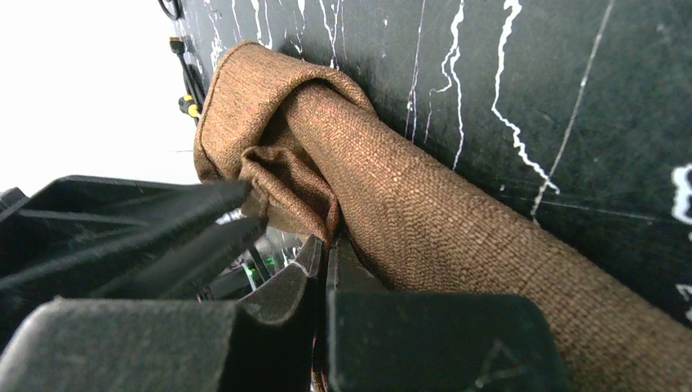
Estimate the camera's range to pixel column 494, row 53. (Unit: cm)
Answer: 6.9
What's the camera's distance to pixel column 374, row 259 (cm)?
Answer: 10.8
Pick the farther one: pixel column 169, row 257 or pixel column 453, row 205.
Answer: pixel column 169, row 257
